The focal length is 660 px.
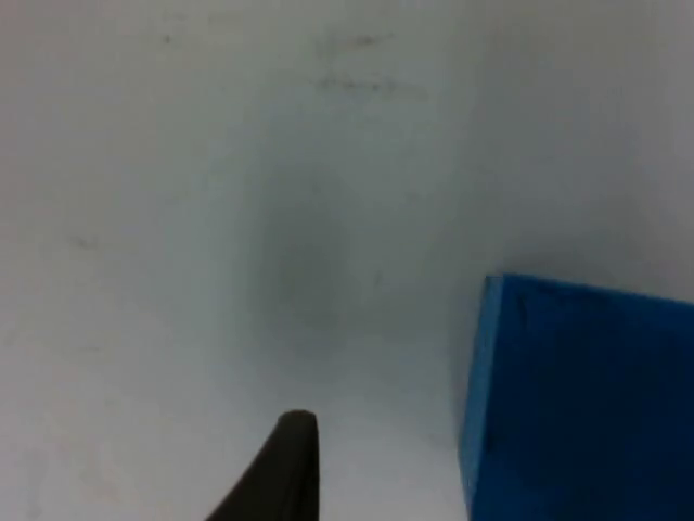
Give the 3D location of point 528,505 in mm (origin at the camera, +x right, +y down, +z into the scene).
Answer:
(35, 43, 127)

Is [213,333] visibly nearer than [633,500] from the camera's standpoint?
No

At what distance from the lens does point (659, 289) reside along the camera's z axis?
0.581ft

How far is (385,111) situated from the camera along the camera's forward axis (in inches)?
7.43

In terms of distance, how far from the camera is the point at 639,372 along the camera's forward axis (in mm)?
126

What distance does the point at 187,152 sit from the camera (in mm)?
195

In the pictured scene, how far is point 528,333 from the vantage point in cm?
12.8

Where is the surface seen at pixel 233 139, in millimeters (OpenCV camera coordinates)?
(-33, -41, 193)

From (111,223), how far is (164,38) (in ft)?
0.188

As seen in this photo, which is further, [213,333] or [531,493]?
[213,333]

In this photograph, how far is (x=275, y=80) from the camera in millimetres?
193

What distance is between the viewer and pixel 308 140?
0.190m

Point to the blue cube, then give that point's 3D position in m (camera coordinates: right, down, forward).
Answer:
[586, 401], at (0.046, 0.023, 0.126)

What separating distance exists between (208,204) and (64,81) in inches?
2.33

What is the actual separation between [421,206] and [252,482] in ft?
0.369

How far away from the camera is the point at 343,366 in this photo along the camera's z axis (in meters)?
0.184

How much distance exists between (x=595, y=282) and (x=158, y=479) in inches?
5.21
